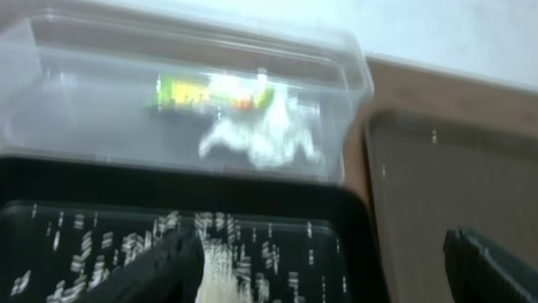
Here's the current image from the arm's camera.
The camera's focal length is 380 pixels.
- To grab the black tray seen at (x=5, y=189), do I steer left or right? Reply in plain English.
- Easy: left.
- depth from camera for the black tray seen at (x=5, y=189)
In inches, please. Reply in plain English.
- Roughly 10.1 inches from the viewpoint.
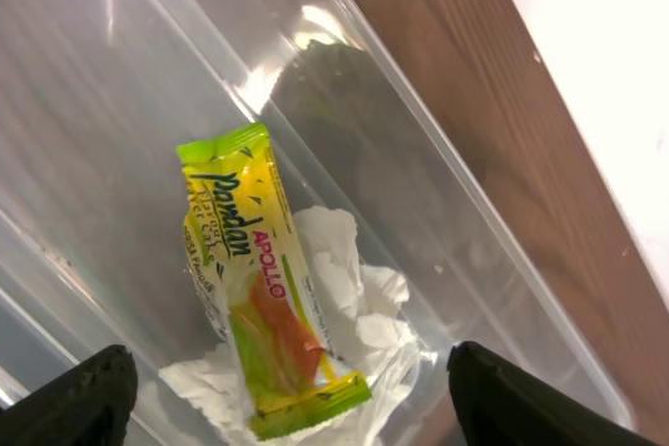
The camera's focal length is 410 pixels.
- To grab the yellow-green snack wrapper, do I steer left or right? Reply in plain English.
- Easy: left.
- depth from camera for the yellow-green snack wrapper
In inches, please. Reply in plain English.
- Roughly 6.6 inches from the viewpoint.
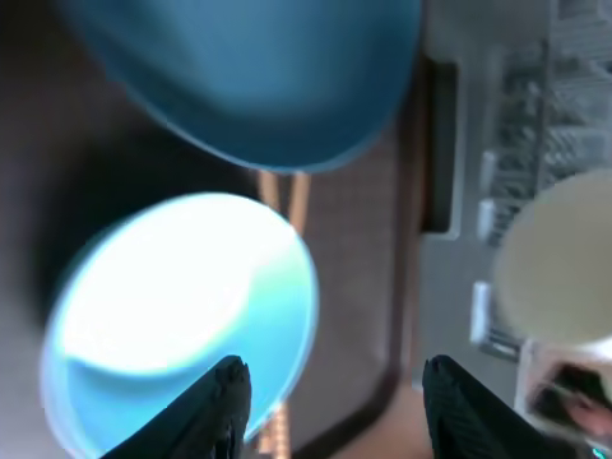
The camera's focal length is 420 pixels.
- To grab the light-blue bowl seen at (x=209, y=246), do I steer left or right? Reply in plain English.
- Easy: left.
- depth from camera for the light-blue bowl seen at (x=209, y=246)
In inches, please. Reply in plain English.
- Roughly 8.4 inches from the viewpoint.
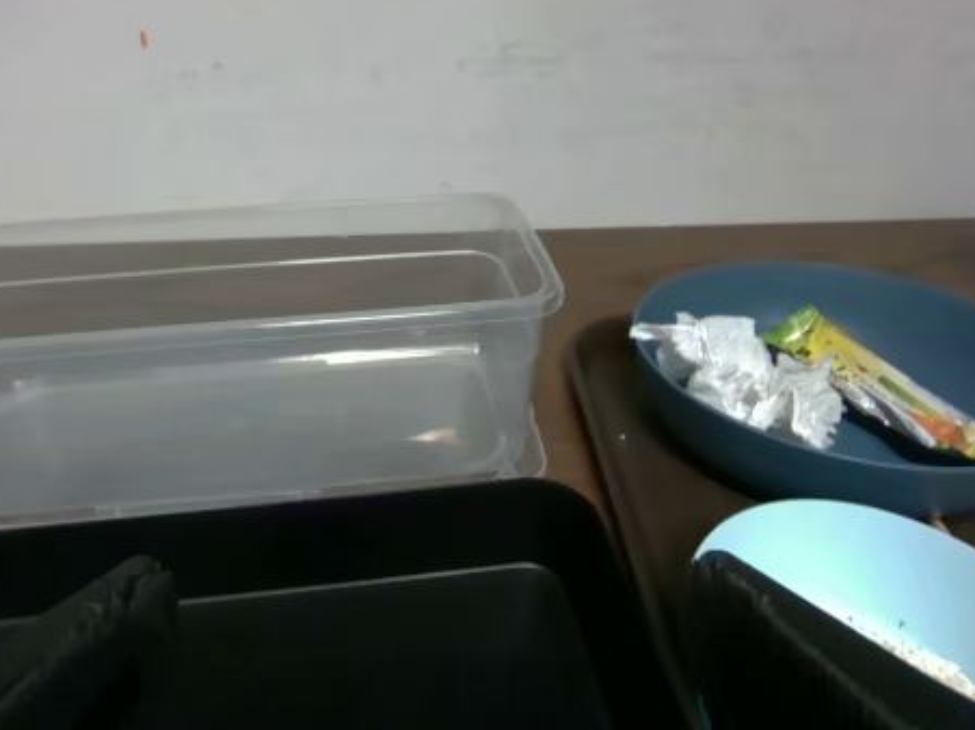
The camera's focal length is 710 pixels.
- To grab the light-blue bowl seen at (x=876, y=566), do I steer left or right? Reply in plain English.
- Easy: right.
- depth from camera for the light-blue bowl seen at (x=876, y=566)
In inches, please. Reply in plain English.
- Roughly 10.2 inches from the viewpoint.
